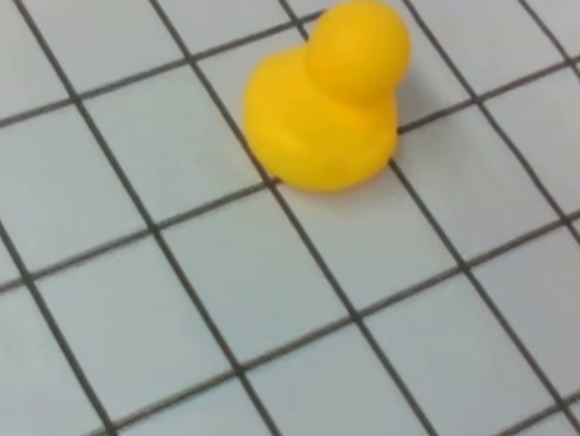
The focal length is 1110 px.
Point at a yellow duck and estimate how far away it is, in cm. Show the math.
Pixel: (331, 98)
Endpoints: (308, 192), (338, 4)
Span in the image = sqrt((338 - 308)^2 + (192 - 4)^2) = 190 px
Real span: about 6.4 cm
Distance = focal length * real span / span in the image = 1110 * 6.4 / 190 = 37.4 cm
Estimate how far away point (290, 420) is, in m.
0.37
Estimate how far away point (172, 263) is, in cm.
38.2
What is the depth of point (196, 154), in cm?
40.3
